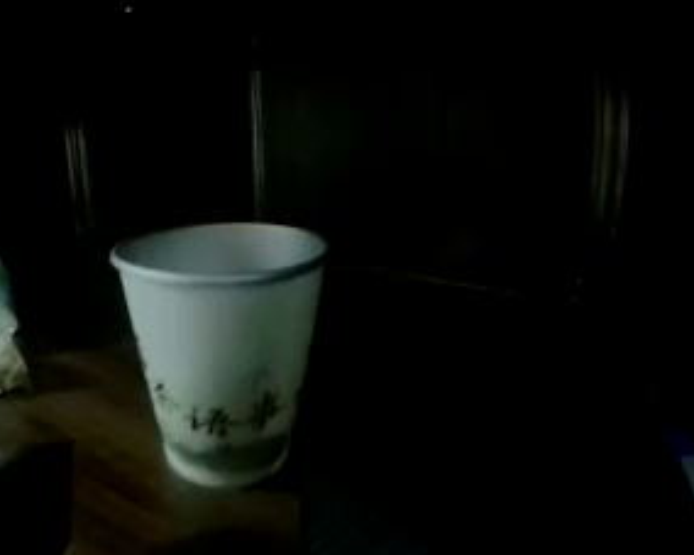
<question>Depth estimate for the spot at pixel (245, 492), please. [cm] Leave out the unit.</question>
<answer>12.1</answer>
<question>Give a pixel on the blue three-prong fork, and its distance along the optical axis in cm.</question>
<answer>Not visible.</answer>
<question>Guess how far the white paper cup located at (223, 350) is from the lens. [cm] Leave out the unit.</question>
<answer>8.7</answer>
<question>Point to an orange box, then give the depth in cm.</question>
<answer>Not visible.</answer>
